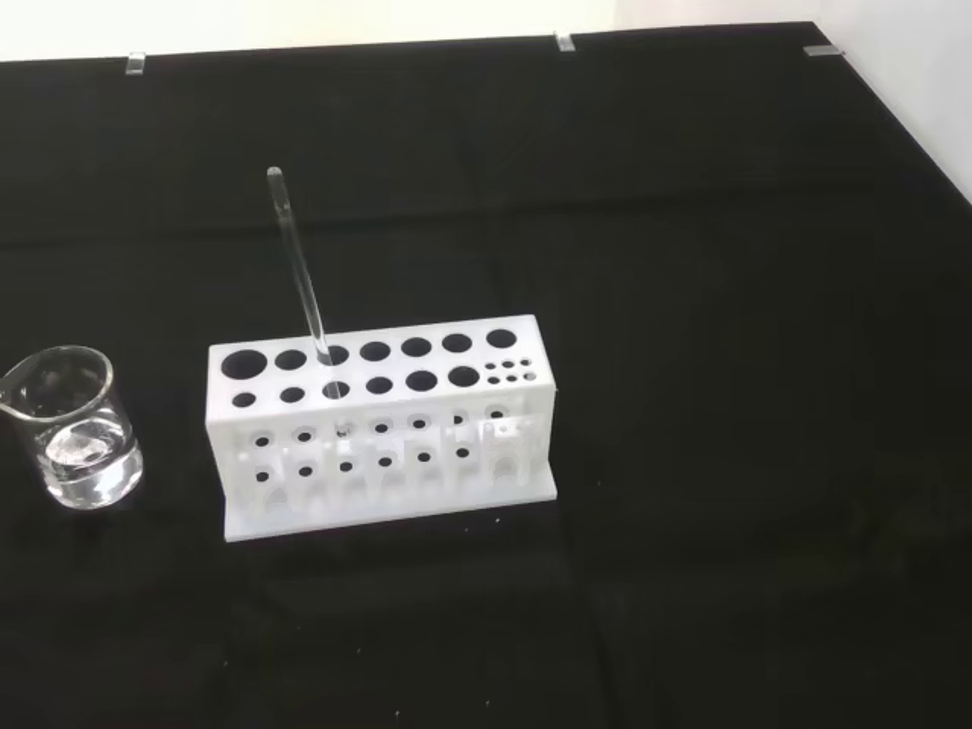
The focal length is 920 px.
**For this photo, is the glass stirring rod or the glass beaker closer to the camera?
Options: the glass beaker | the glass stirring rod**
the glass stirring rod

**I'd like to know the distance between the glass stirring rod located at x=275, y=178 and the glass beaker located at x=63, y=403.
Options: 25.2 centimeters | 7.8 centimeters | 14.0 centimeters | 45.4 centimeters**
25.2 centimeters

